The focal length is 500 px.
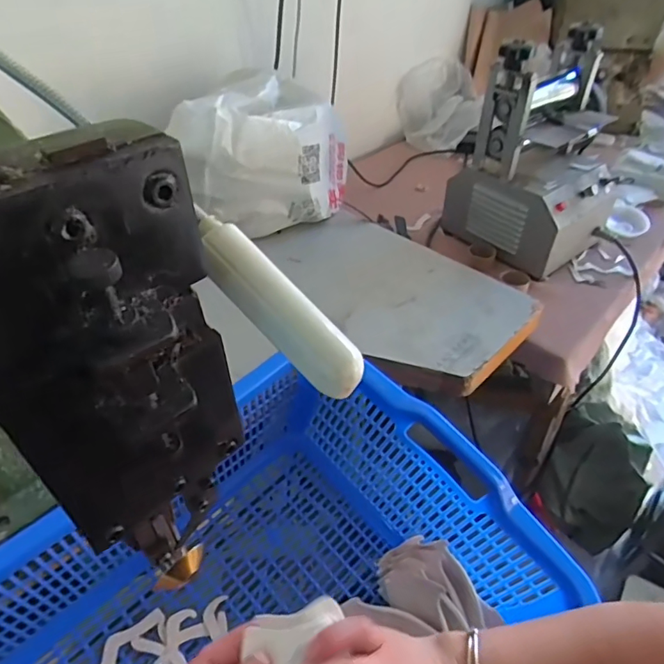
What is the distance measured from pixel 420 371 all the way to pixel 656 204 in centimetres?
68.9

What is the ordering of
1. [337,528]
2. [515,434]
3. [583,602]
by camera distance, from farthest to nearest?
1. [515,434]
2. [337,528]
3. [583,602]

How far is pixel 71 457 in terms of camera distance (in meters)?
0.170

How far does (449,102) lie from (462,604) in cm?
102.5

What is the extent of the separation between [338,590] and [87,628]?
0.251m

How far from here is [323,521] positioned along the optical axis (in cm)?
58.6

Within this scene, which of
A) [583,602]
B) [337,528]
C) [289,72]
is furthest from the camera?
[289,72]

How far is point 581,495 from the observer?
939 millimetres

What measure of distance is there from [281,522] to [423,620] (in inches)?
7.31

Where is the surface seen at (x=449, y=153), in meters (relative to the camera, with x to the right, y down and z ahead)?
(0.255, -0.386, 1.076)

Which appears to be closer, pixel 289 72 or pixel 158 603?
pixel 158 603

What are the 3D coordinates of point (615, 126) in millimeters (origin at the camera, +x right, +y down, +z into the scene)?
(677, -489, 1176)

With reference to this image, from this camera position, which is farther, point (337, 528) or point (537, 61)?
point (537, 61)

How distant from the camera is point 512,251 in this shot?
76.3cm

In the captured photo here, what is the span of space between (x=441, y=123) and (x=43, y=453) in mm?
1136

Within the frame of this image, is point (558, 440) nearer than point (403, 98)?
Yes

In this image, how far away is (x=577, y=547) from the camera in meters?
1.086

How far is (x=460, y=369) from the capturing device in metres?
0.553

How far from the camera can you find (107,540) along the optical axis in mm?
199

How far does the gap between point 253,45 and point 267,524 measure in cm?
70.5

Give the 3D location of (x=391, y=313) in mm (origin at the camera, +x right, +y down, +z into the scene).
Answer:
(76, -23, 623)

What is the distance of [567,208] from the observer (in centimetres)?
68.8

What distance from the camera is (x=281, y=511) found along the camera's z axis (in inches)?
22.88
